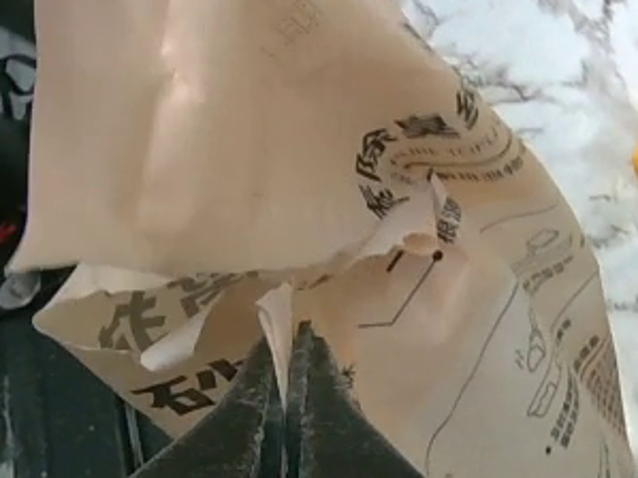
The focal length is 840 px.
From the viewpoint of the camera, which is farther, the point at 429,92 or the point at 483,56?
the point at 483,56

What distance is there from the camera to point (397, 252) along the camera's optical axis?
0.559ft

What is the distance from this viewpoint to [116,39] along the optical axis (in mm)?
131

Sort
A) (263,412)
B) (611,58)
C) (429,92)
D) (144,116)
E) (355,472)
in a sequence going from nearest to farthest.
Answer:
(355,472), (263,412), (144,116), (429,92), (611,58)

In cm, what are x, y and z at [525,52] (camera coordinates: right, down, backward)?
(11.4, -10.3, -46.0)

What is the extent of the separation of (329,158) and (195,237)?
1.33 inches

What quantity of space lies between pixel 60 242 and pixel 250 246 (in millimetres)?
31

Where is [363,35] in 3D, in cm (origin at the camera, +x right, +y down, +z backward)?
(0.8, -3.7, -15.4)

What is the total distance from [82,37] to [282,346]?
58mm

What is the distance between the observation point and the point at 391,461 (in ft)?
0.292

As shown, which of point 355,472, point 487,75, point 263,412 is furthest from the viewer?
point 487,75

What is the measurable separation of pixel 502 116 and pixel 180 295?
0.315 metres

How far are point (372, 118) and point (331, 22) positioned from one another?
2.2cm

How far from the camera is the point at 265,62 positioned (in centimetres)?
14.3

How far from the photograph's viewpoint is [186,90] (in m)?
0.132

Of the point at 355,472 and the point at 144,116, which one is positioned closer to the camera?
the point at 355,472

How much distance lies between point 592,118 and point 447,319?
276 millimetres

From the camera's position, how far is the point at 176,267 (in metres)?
0.138

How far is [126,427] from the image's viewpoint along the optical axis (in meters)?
0.419

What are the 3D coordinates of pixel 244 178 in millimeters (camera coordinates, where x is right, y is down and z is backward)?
(-13, -10, -142)

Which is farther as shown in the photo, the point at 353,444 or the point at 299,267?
the point at 299,267

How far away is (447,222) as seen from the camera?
17.8cm

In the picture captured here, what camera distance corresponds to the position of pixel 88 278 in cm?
15.6
